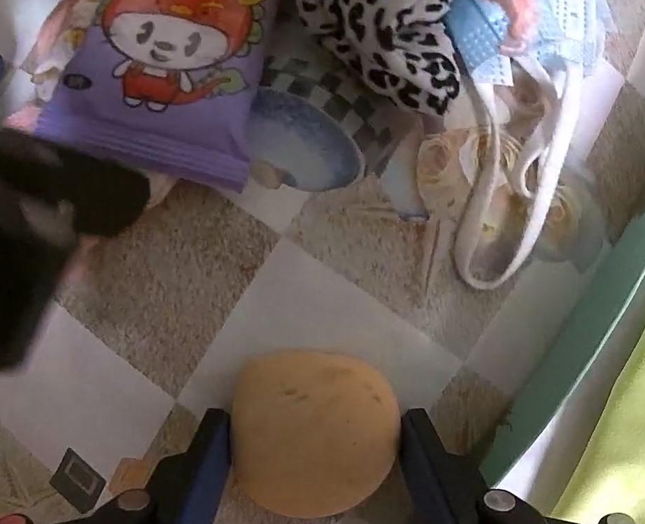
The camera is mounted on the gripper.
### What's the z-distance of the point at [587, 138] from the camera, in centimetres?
12.2 centimetres

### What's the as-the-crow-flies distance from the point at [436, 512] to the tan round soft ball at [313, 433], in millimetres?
40 millimetres

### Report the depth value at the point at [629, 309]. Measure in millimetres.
117 millimetres

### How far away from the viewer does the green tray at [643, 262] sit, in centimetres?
9.5 centimetres

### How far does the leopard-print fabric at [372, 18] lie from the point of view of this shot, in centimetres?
8.3 centimetres

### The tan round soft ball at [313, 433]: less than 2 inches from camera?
No

